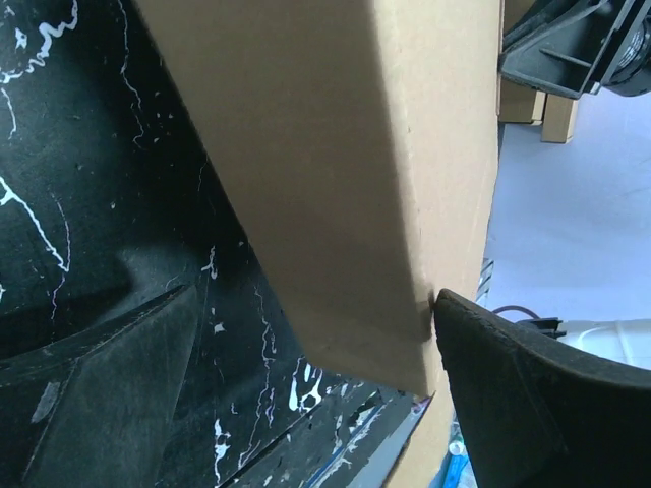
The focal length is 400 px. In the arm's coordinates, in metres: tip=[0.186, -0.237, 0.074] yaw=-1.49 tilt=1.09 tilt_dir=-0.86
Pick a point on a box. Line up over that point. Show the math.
Box: at (344, 116)
Spot straight below the gripper: (313, 297)
Error right in the image ≈ -0.024 m (measured parallel to the ground, though from here the point appears right of the landing spot)
Error up in the image ≈ 0.065 m
Image right, in the arm's axes = (cos(yaw), sin(yaw)) = (cos(-1.49), sin(-1.49)) = (0.081, -0.997)
Image up, in the arm's axes = (-sin(yaw), cos(yaw)) = (0.997, 0.081)
Move = error right × image right + error up × image up = -0.024 × (0.081, -0.997) + 0.065 × (0.997, 0.081) = (0.063, 0.029) m
New position = tip + move = (0.186, -0.237) + (0.063, 0.029) = (0.249, -0.208) m
Distance to move = √(0.063² + 0.029²) = 0.069 m
Lined up before moving (within 0.02 m)? 0.069 ≥ 0.02, so no
